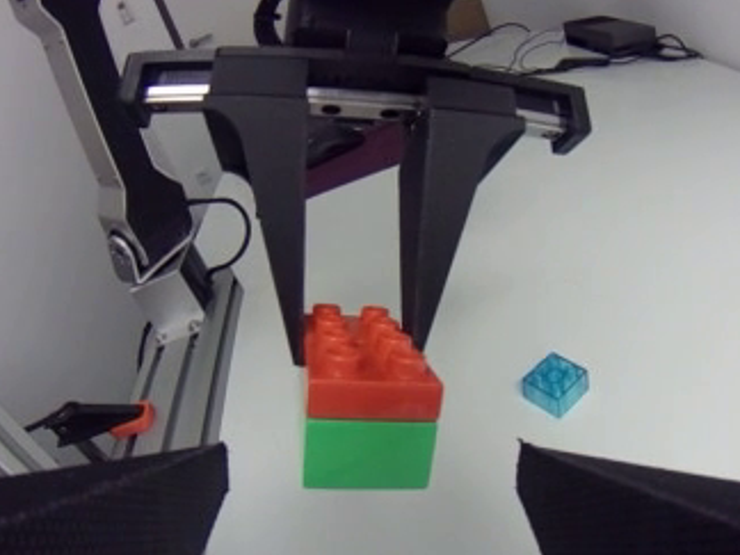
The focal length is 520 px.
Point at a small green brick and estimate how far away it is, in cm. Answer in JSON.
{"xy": [362, 453], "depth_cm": 12.0}
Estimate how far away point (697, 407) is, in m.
0.281
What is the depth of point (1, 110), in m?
1.405
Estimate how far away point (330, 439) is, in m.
0.118
